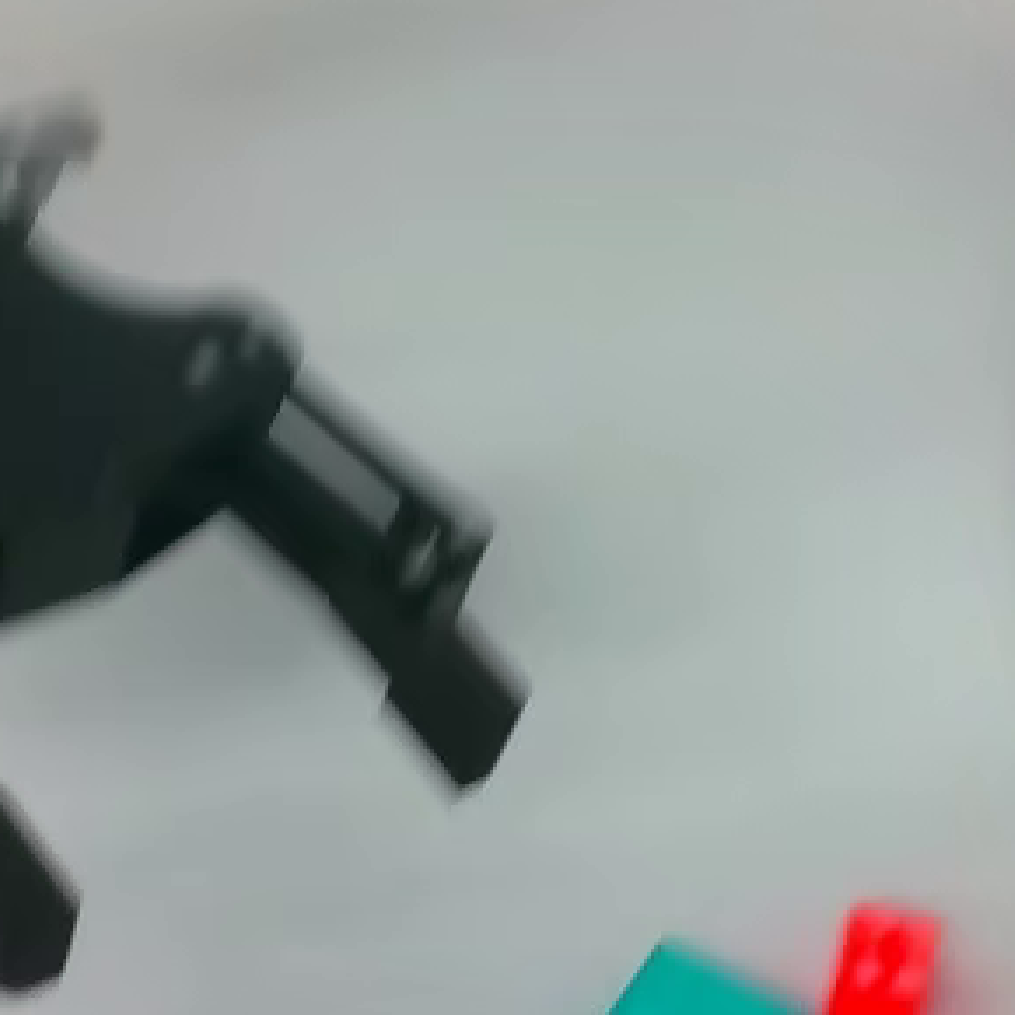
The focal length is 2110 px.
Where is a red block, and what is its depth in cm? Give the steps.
Location: (876, 1006)
Endpoints: (833, 988), (925, 1010)
Size in the image = sqrt((925 - 833)^2 + (1010 - 988)^2) = 95 px
Physical size ≈ 1.5 cm
Distance = focal length * physical size / size in the image = 2110 * 1.5 / 95 = 33.3 cm
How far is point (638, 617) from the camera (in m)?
0.438
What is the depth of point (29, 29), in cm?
59.8
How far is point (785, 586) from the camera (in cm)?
44.1
